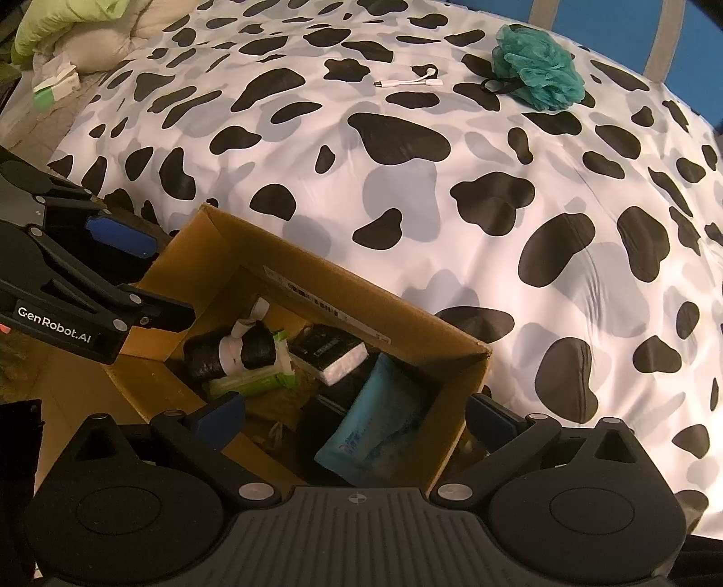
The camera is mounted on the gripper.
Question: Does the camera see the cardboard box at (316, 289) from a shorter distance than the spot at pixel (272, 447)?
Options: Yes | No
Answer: Yes

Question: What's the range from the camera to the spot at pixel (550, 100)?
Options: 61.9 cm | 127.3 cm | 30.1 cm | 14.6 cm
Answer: 30.1 cm

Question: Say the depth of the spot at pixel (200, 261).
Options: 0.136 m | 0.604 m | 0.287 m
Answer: 0.287 m

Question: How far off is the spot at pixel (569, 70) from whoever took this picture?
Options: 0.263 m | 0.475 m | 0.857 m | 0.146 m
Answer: 0.263 m

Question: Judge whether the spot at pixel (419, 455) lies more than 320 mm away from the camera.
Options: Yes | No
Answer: No

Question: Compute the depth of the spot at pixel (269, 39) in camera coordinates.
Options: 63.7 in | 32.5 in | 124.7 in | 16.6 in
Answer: 16.6 in

